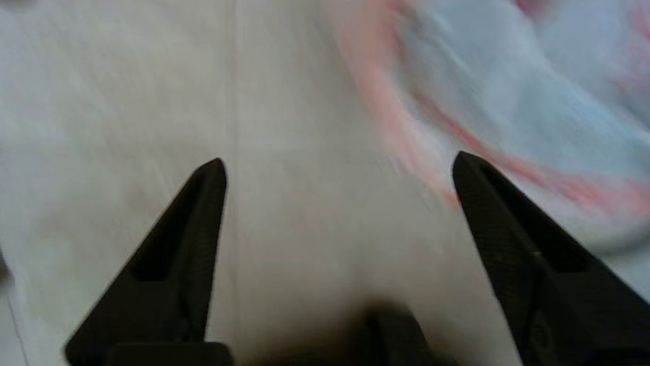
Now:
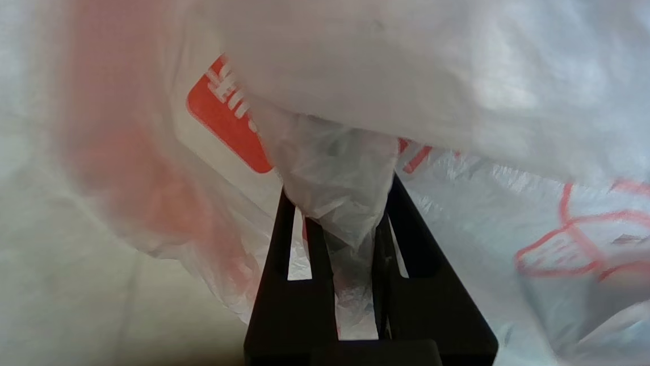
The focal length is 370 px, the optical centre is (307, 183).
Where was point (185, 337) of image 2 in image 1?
[290, 322]
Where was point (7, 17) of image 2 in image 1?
[110, 75]
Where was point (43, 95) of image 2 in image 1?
[143, 129]
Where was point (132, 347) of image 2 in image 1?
[247, 340]
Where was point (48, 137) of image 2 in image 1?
[151, 162]
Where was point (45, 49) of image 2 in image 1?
[139, 91]
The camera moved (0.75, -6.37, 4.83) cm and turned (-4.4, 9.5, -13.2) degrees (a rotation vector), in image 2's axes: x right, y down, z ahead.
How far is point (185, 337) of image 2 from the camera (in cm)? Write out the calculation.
Same point in image 1: (290, 322)
Lens distortion: small
Without the rotation = (290, 322) rotated by (4.4, -9.5, 13.2) degrees = (201, 279)
Disparity in y = 279 − 337 = -58 px
Pixels from centre = 279 − 183 = 96 px
Depth = (focal length × move down − pixels from centre × move ahead) / disparity = (370 × (-6.37) − 96 × 4.83) / (-58) = (-2356.9 − 463.68) / (-58) = -2820.58 / (-58) = 48.6 cm
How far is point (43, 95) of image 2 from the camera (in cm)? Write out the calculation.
Same point in image 1: (143, 129)
Lens distortion: small
Without the rotation = (143, 129) rotated by (4.4, -9.5, 13.2) degrees = (82, 45)
Disparity in y = 45 − 95 = -50 px
Pixels from centre = 45 − 183 = -138 px
Depth = (focal length × move down − pixels from centre × move ahead) / disparity = (370 × (-6.37) − (-138) × 4.83) / (-50) = (-2356.9 − (-666.54)) / (-50) = -1690.36 / (-50) = 33.8 cm
